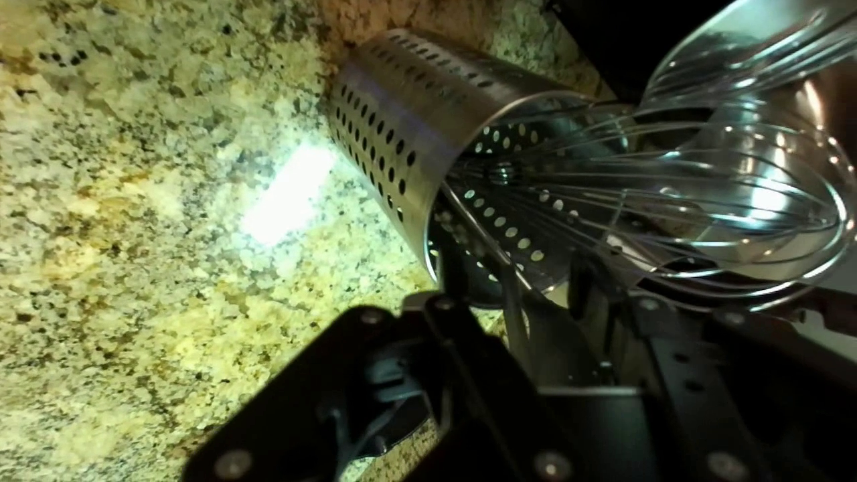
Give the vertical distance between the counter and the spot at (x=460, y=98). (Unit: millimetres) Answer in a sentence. It's 152 mm up.
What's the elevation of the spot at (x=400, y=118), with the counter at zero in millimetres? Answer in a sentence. It's 122 mm up.
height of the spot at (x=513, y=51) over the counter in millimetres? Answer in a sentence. Its height is 0 mm.
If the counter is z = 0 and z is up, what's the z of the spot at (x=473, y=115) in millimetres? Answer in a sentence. It's 171 mm up.
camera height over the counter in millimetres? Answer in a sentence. It's 352 mm up.
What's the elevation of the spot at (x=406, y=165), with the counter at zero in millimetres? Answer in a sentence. Its height is 149 mm.
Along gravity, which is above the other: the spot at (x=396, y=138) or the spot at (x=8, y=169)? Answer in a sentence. The spot at (x=396, y=138) is higher.
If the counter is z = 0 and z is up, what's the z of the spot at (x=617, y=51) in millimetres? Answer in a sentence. Its height is 25 mm.
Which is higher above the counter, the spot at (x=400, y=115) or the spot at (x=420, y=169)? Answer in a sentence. The spot at (x=420, y=169) is higher.
